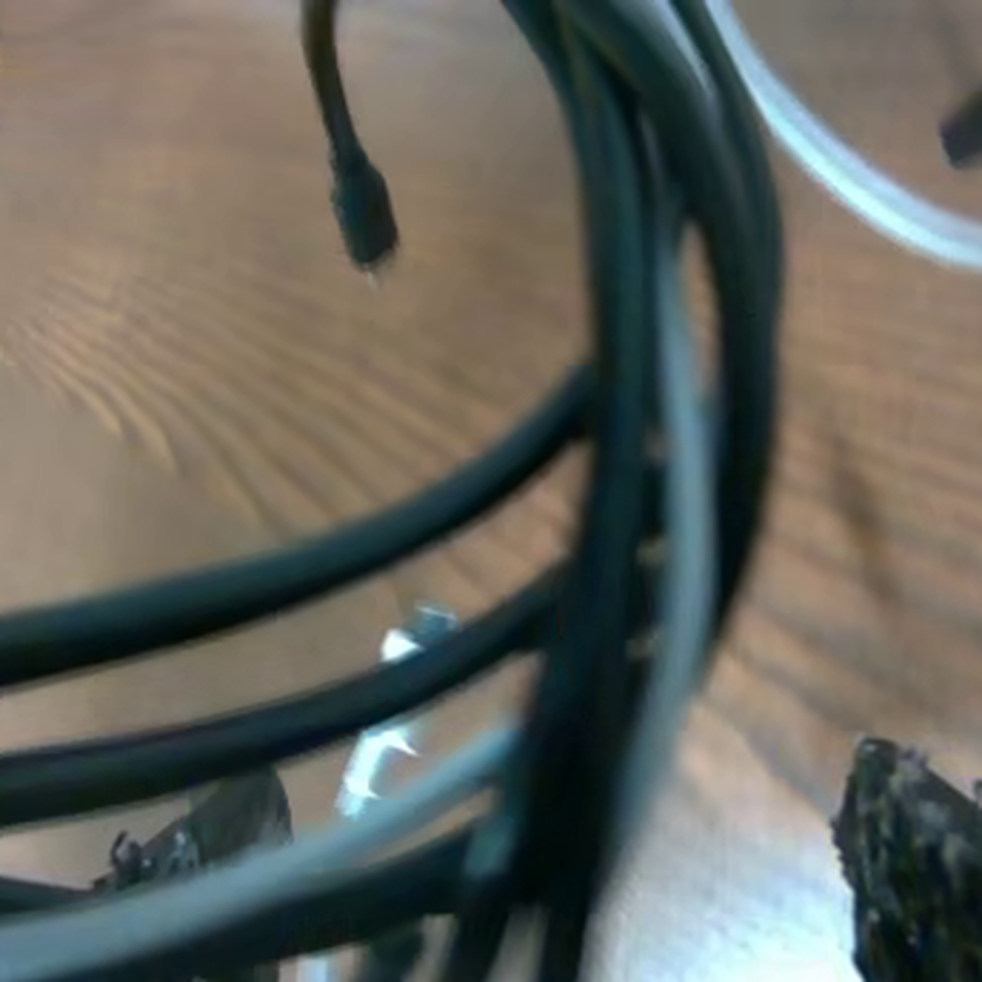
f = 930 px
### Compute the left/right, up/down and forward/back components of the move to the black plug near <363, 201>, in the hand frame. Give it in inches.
Left by 2.7in, then up by 1.3in, then forward by 11.5in.

